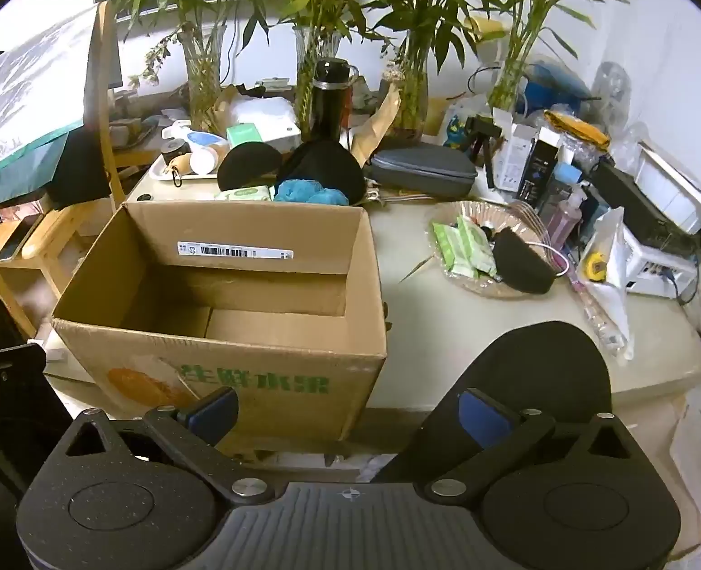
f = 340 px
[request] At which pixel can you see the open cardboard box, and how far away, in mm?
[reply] (228, 284), 382 millimeters
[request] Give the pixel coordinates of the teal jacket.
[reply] I don't see the teal jacket anywhere in the frame.
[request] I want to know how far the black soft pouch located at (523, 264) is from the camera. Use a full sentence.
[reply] The black soft pouch located at (523, 264) is at a depth of 484 millimeters.
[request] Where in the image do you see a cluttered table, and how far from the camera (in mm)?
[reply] (446, 339), 437 millimeters
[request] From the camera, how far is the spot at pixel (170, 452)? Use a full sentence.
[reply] The range from the camera to the spot at pixel (170, 452) is 63 millimeters.
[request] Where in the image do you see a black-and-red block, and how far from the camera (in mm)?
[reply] No black-and-red block in view, so I can't say.
